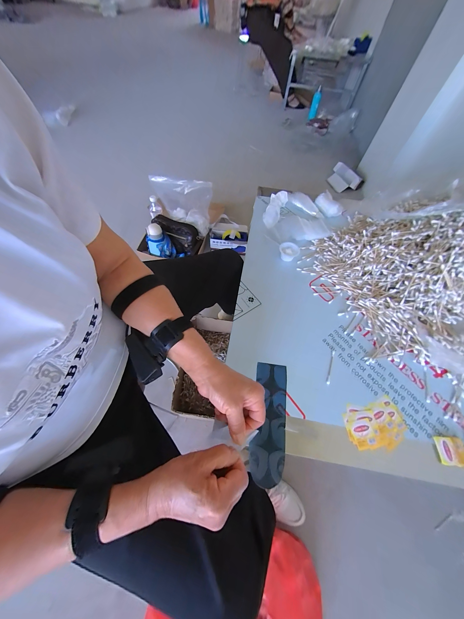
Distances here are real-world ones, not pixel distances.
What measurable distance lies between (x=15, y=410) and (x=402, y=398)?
0.553 meters

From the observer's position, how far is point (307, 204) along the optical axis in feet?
2.163

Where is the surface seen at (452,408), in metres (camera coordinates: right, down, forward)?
(0.418, 0.187, 0.390)

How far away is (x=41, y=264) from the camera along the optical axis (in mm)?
156

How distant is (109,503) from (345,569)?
0.816m

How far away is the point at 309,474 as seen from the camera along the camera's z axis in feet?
2.304

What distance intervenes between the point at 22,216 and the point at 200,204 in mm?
986

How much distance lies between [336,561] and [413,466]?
54.4 cm

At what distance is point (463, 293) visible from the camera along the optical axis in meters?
0.420

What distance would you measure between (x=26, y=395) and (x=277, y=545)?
69.9 centimetres

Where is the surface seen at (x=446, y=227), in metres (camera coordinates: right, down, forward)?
(0.449, -0.171, 0.431)

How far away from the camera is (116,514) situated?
0.672ft

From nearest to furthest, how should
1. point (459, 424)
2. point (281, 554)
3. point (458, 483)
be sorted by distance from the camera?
point (458, 483), point (459, 424), point (281, 554)

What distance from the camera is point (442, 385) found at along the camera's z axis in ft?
1.347

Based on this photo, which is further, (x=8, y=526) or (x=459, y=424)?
(x=459, y=424)

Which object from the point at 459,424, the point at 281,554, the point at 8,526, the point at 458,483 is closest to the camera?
the point at 8,526

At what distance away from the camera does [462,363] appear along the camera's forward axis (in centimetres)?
36.6

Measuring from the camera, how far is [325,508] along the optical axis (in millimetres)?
669

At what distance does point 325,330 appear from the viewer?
1.519ft

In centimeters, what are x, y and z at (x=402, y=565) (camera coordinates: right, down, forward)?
(49.7, 74.7, 60.1)

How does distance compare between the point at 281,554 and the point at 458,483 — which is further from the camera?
the point at 281,554

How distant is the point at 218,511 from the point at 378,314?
1.552ft
